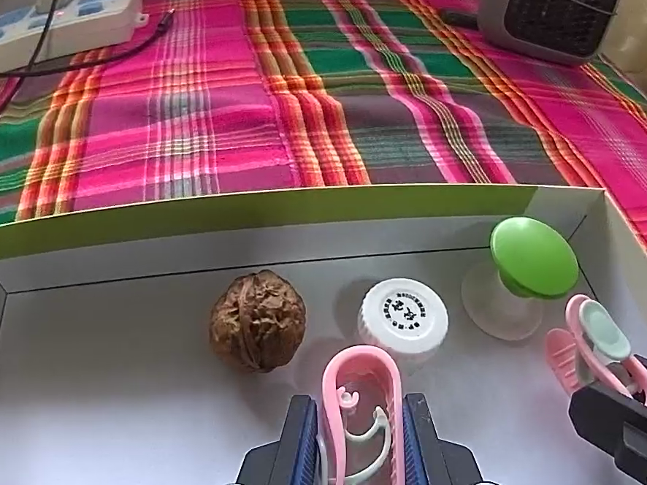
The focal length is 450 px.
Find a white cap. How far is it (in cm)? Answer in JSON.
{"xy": [402, 313], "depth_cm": 13.2}
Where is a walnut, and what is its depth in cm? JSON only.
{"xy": [258, 321], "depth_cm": 11.9}
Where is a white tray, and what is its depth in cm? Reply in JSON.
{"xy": [284, 207], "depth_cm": 13.6}
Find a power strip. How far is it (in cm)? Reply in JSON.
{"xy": [65, 17], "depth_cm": 21.9}
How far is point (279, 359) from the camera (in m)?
0.12
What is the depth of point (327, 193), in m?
0.14
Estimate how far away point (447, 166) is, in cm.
20.8
